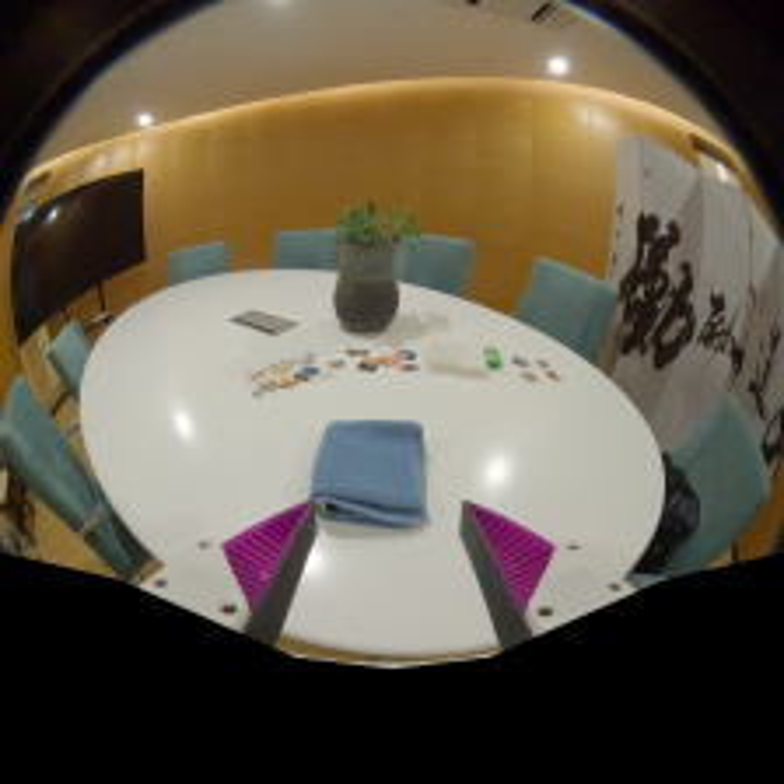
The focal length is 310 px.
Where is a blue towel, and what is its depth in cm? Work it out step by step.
Location: (365, 470)
Opposite edges: (313, 474), (421, 474)
Apparent size = 421 - 313 = 108 px
True size ≈ 16.3 cm
Depth = focal length · true size / apparent size = 310 · 16.3 / 108 = 46.8 cm
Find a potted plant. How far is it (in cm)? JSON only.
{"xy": [365, 292], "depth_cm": 83.7}
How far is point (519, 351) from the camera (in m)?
0.89
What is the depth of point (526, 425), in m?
0.60
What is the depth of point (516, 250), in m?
2.41
